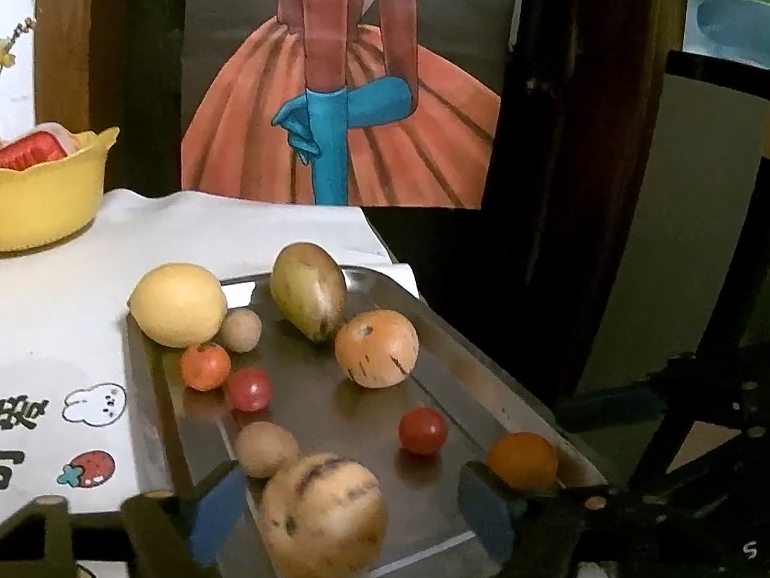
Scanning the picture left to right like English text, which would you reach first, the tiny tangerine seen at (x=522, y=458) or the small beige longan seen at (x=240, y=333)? the small beige longan
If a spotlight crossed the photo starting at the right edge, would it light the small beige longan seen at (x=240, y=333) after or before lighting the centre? after
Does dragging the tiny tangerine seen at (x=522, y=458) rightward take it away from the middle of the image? yes
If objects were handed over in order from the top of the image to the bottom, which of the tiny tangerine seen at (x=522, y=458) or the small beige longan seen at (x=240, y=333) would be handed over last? the tiny tangerine
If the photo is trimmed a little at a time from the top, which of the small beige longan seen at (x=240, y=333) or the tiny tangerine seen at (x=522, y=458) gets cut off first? the small beige longan
